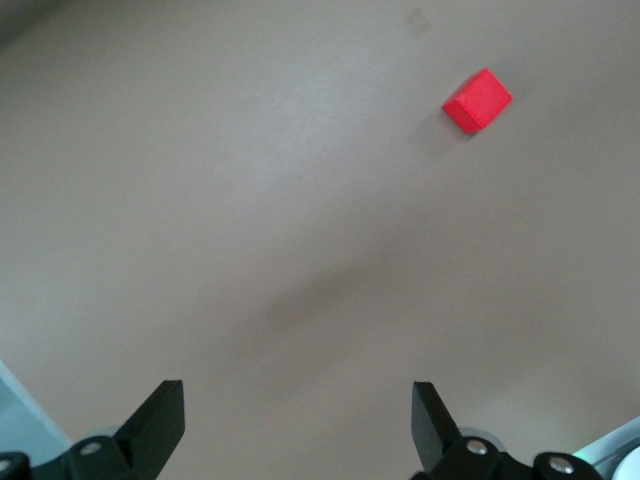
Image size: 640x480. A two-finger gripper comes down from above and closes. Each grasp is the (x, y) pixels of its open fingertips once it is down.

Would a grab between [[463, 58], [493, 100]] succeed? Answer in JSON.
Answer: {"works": false, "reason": "finger_hits_object"}

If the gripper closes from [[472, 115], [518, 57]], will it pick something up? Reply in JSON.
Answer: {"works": false, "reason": "finger_hits_object"}

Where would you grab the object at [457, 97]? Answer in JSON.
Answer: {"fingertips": [[453, 81], [492, 124]]}

